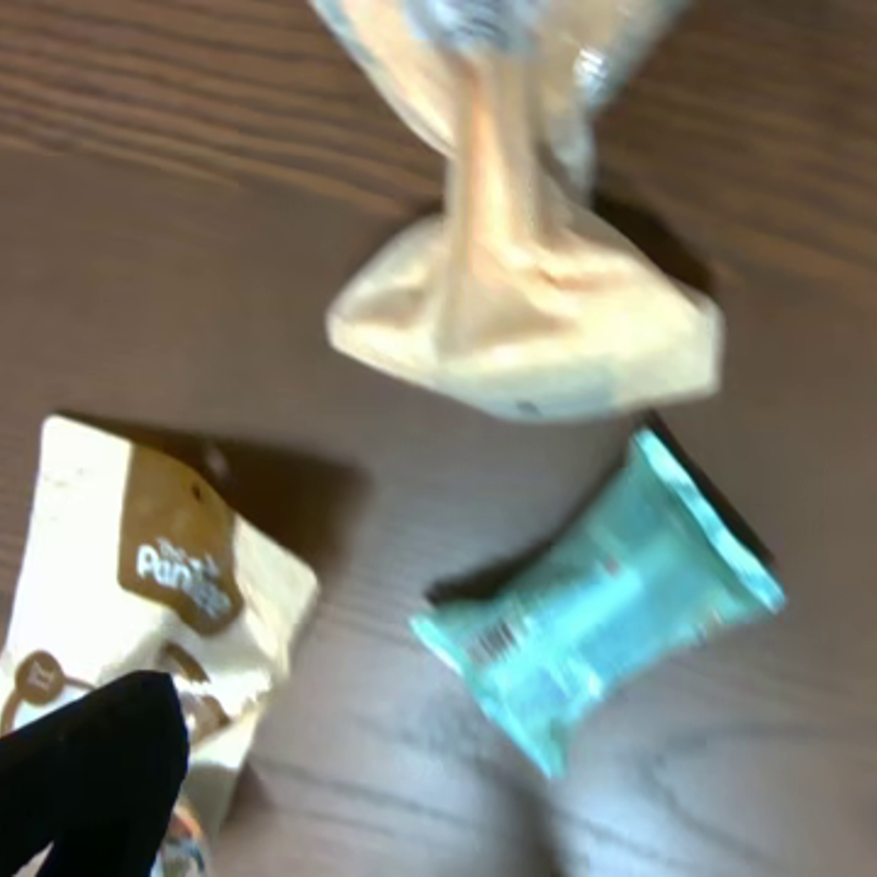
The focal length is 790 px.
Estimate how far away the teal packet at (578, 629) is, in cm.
31.3
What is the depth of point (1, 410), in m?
0.335
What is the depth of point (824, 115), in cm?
31.4
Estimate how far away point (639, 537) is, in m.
0.308
